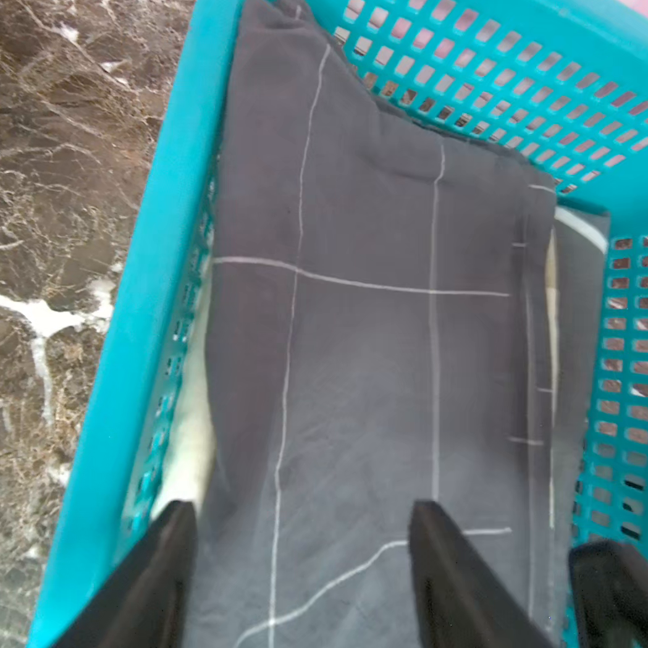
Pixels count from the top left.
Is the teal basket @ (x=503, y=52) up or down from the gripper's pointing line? up
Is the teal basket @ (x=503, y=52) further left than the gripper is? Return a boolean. false
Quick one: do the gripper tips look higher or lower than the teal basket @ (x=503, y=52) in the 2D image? lower
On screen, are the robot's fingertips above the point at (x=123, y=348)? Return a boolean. false
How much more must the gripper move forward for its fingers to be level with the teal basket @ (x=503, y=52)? around 131 mm
